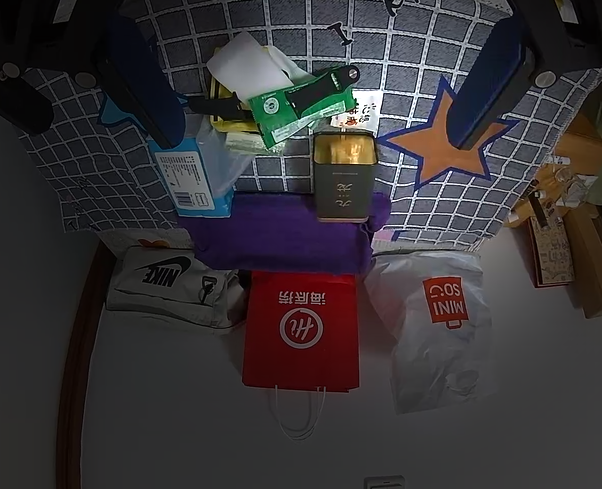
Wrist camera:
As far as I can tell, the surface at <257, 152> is 36.5 cm from the camera.
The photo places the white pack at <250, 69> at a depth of 24.7 cm.
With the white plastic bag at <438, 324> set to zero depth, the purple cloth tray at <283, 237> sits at 10.8 cm.
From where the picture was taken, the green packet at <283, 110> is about 29.4 cm away.
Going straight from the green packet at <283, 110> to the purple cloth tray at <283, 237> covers 33.9 cm.
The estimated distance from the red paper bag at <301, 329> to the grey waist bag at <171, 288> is 29.4 cm.
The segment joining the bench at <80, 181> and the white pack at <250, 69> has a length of 45.5 cm.
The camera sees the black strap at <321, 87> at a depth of 29.9 cm.
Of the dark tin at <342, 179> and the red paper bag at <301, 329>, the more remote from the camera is the red paper bag.
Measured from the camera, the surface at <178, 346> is 71.9 cm away.
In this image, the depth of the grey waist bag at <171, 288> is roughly 63.9 cm.
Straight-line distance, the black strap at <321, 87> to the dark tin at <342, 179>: 12.0 cm.
